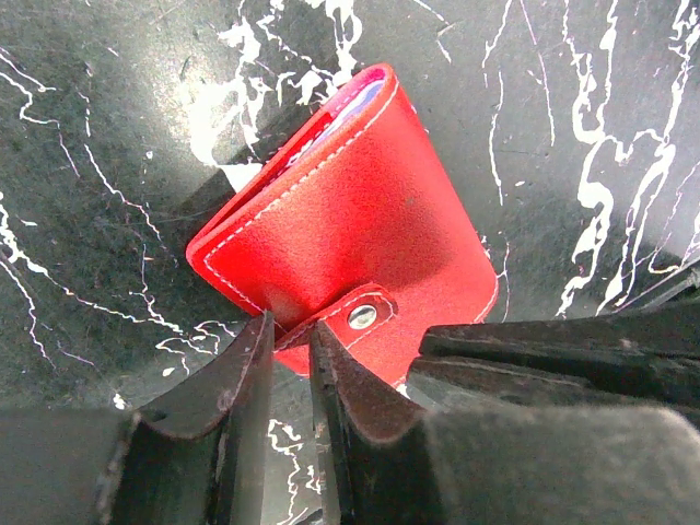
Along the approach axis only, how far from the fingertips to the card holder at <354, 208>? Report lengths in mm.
Roughly 15 mm ahead of the tips.
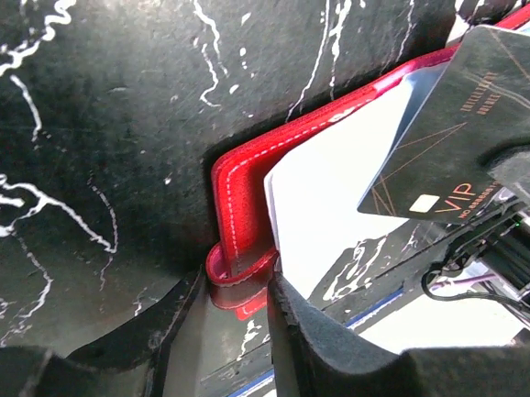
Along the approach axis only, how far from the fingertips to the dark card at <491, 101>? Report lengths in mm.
Roughly 31 mm ahead of the tips.
